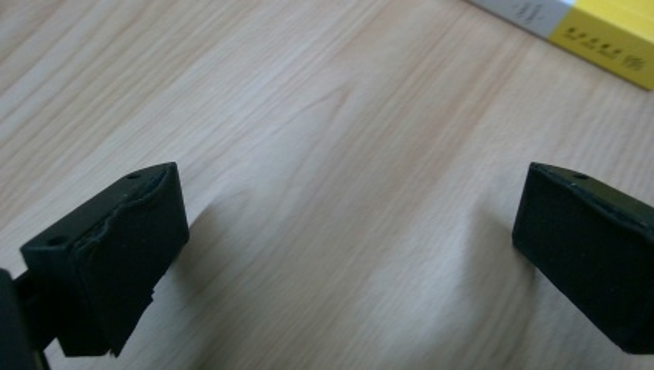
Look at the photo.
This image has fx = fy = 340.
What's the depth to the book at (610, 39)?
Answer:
Approximately 11.3 cm
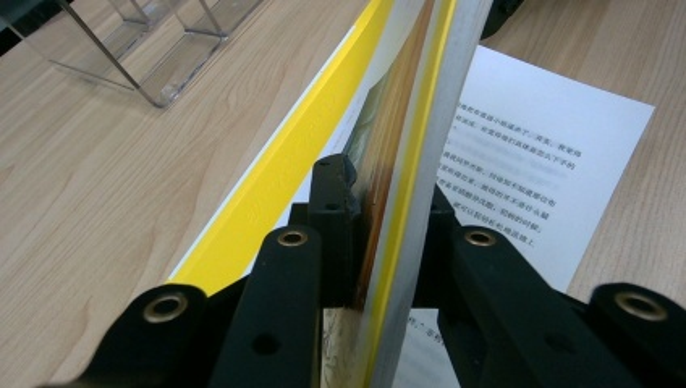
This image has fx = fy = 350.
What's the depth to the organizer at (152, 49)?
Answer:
Approximately 30.9 cm
